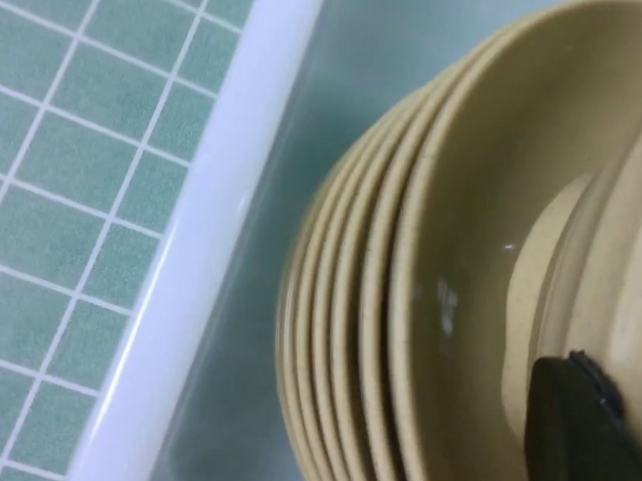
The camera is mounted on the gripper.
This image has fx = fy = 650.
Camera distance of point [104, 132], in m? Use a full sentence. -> The z-distance from the camera to point [104, 132] is 0.329 meters.
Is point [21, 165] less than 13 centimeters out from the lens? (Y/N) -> N
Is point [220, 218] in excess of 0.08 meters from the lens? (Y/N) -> Y
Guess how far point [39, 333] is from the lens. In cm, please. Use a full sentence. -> Measured from the camera, point [39, 333] is 31.2 centimeters away.
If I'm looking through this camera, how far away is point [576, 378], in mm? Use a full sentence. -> The range from the camera to point [576, 378] is 104 millimeters.
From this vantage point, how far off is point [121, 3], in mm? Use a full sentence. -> The estimated depth of point [121, 3] from the camera is 337 millimeters.
